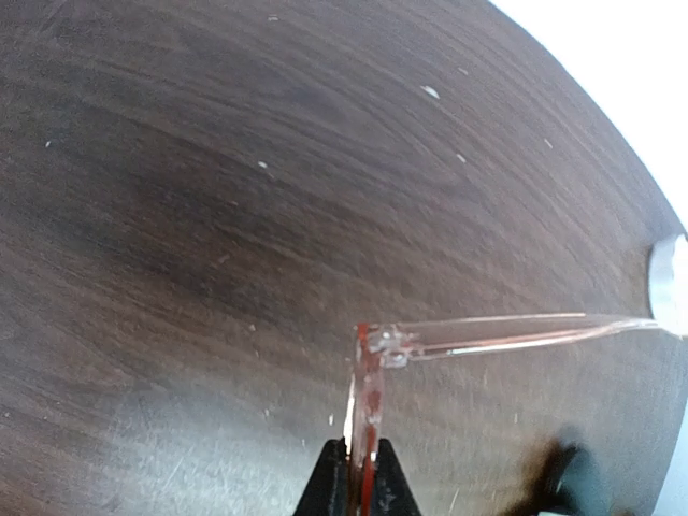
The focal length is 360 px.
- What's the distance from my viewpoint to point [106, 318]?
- It's roughly 6.2in from the lens.
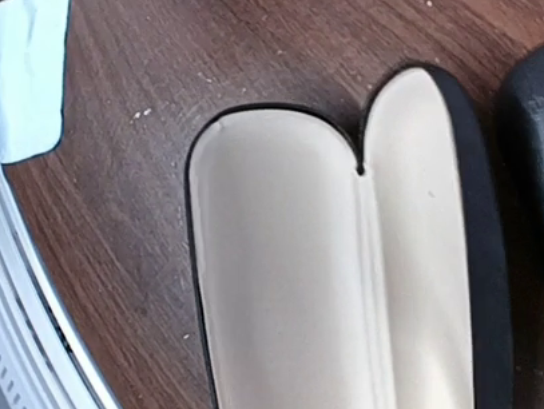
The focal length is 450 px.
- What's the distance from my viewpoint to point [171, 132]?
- It's roughly 8.1in from the lens.
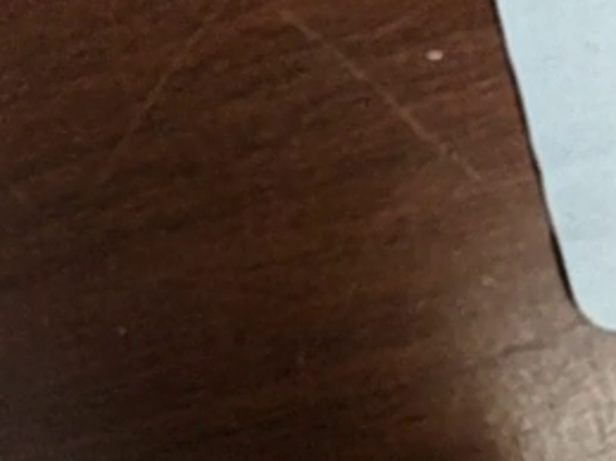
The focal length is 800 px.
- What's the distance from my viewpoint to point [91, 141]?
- It's roughly 4.6in from the lens.
